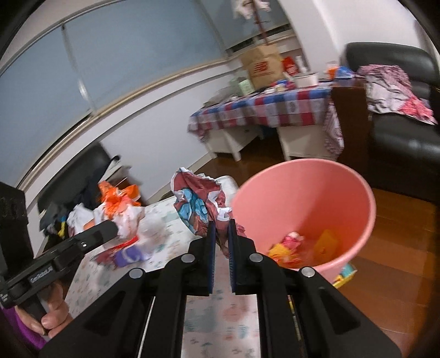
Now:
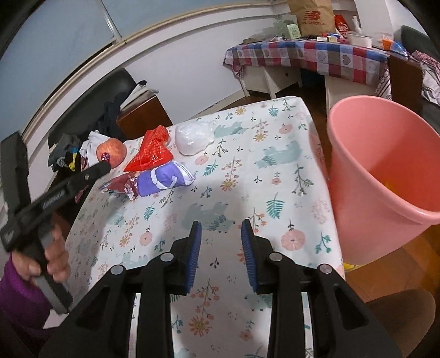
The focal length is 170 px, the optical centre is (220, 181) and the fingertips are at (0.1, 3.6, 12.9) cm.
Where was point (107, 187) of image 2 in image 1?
[95, 260]
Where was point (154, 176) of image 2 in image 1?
[125, 254]
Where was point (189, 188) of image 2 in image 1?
[148, 261]
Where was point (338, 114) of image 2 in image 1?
[248, 191]
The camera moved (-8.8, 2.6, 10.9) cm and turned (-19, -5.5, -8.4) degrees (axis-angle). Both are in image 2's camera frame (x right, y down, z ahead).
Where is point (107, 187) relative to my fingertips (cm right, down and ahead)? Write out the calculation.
Same point in image 1: (95, 260)
Lens distortion: too large to triangulate
Depth by eye: about 24.6 cm
Right of the camera: about -19.7 cm
Down from the camera: about 1.1 cm
From the fingertips = (right, down, depth) - fingertips = (-19.7, 1.1, 24.6) - (0.1, 3.6, 12.9) = (-19.8, -2.5, 11.7) cm
Between the fingers? no
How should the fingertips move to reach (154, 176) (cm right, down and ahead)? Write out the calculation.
Same point in image 1: (125, 254)
Lens distortion: too large to triangulate
Depth by eye: about 23.6 cm
Right of the camera: about -9.8 cm
Down from the camera: about -0.7 cm
From the fingertips = (right, down, depth) - fingertips = (-9.8, -0.7, 23.6) - (0.1, 3.6, 12.9) = (-9.9, -4.3, 10.7) cm
Between the fingers? no
